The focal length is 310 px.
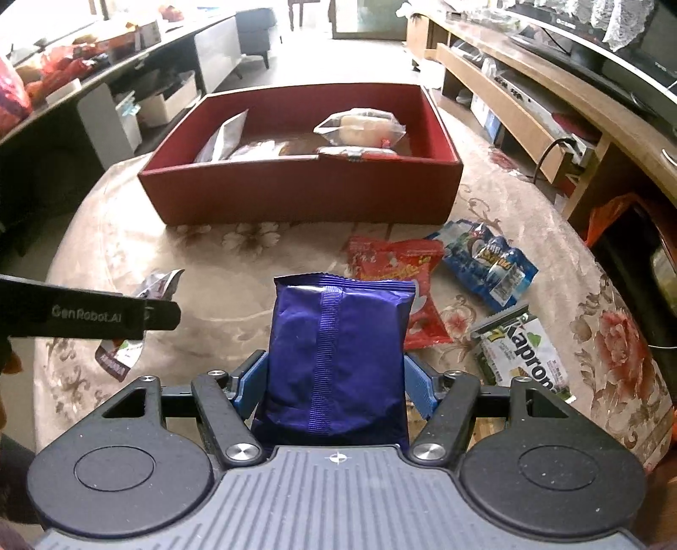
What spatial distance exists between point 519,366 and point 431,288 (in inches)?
3.48

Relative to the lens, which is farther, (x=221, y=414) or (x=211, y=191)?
(x=211, y=191)

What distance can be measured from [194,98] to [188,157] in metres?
0.825

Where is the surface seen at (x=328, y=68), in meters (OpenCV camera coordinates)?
(-0.051, -1.153, 1.397)

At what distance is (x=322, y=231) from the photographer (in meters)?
0.268

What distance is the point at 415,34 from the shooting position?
3.581ft

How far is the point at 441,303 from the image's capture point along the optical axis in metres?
0.225

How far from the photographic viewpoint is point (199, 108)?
1.014ft

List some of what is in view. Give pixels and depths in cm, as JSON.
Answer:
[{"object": "purple snack packet", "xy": [339, 359], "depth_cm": 12.0}, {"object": "floral tablecloth", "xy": [254, 296], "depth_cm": 23.3}, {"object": "green-and-white packet", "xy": [524, 351], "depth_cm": 18.2}, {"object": "wooden TV bench", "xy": [509, 105], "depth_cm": 40.9}, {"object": "blue packet", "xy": [486, 262], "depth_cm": 22.4}, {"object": "red packet", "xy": [394, 271], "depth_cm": 21.8}]

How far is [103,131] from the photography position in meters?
0.450

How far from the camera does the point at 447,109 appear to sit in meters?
0.757

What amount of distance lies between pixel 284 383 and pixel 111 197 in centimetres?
37.2

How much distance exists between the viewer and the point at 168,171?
224mm

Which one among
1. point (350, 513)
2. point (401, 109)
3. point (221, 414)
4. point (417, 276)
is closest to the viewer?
point (350, 513)

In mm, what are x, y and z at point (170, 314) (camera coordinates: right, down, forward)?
(-90, 16, 152)

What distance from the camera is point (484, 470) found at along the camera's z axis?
4.7 cm

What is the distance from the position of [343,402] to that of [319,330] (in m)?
0.031

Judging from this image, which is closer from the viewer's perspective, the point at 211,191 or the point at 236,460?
the point at 236,460
